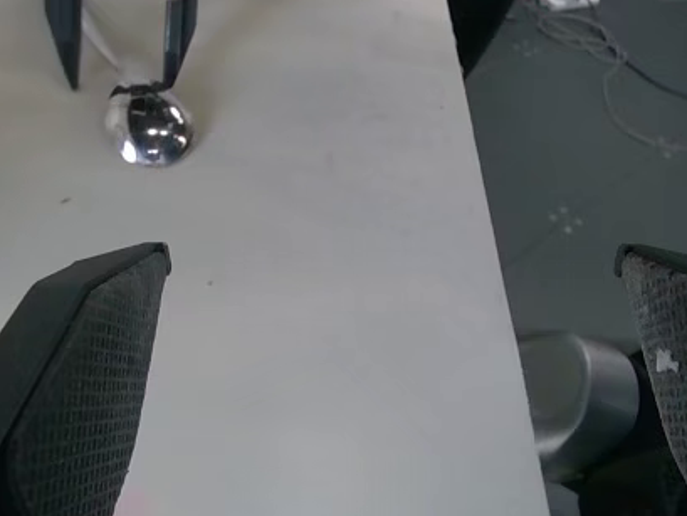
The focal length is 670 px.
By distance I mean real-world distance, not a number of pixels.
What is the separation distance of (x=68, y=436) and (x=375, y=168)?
283 mm

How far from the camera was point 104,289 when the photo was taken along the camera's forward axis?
7.9 cm

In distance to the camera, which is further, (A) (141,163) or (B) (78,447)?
(A) (141,163)

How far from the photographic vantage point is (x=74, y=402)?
0.070m

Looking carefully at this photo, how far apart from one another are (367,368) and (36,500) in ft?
0.681

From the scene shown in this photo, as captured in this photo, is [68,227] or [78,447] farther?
[68,227]

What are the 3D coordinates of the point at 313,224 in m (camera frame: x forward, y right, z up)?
(0.308, -0.014, 0.016)

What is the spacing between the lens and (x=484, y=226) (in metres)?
0.332

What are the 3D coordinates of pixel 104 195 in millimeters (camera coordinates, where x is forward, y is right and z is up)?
(291, -106, 28)

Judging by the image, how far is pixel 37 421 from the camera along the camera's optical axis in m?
0.063

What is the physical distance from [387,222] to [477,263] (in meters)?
0.047

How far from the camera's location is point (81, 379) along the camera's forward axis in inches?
2.82

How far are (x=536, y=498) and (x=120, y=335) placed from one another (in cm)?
20.6

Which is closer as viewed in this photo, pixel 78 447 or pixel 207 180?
pixel 78 447

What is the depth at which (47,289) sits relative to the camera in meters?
0.076

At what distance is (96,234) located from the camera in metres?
0.277

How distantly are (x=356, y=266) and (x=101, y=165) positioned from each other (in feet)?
0.414

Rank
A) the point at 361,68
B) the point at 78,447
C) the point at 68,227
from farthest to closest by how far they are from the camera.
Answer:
the point at 361,68 > the point at 68,227 > the point at 78,447

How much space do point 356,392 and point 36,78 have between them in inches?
8.82

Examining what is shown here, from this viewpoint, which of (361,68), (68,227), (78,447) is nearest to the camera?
(78,447)

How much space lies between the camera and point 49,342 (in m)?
0.068

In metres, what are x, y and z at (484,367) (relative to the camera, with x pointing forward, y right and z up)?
(0.278, 0.058, -0.045)

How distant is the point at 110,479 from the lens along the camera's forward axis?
7.8cm
